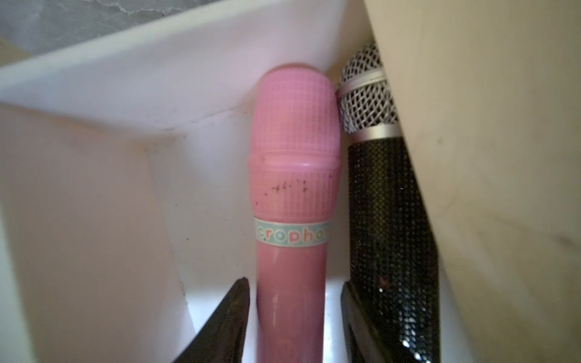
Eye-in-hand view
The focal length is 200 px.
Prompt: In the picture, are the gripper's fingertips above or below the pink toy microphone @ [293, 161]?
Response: below

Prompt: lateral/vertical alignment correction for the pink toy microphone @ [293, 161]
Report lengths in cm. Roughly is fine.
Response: 0 centimetres to the right, 6 centimetres up

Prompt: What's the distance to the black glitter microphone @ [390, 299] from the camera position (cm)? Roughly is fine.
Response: ~8 centimetres

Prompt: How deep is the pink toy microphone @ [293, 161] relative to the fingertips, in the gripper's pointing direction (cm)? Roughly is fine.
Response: ~1 centimetre

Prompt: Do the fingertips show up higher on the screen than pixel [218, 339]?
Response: yes

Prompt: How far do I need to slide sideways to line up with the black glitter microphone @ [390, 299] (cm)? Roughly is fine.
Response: 4 centimetres to the right

